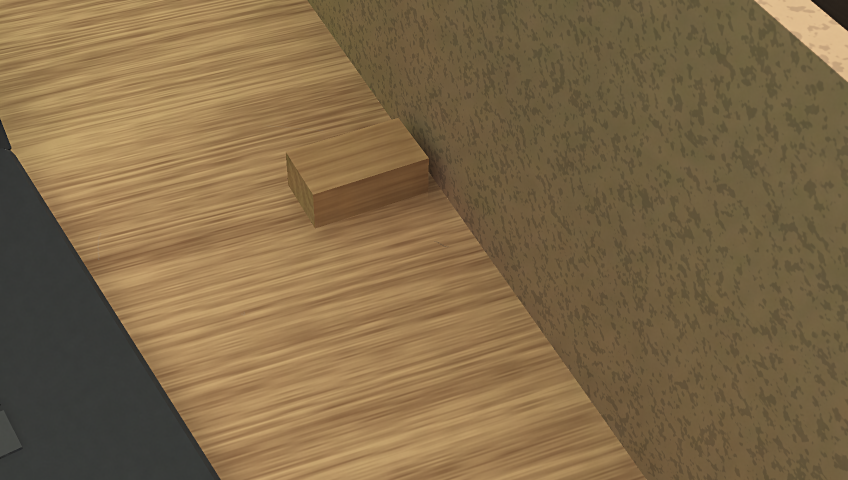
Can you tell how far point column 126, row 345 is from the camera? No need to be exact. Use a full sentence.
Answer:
In camera coordinates, point column 126, row 345 has a depth of 40 centimetres.
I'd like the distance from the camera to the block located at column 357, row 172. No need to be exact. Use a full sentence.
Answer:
Relative to the camera, the block located at column 357, row 172 sits at a depth of 45 centimetres.
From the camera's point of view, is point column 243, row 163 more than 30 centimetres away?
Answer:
Yes
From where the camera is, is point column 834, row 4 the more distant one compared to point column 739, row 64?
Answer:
Yes
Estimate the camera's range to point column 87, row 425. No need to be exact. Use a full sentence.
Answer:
Along the camera's viewing axis, point column 87, row 425 is 38 centimetres out.
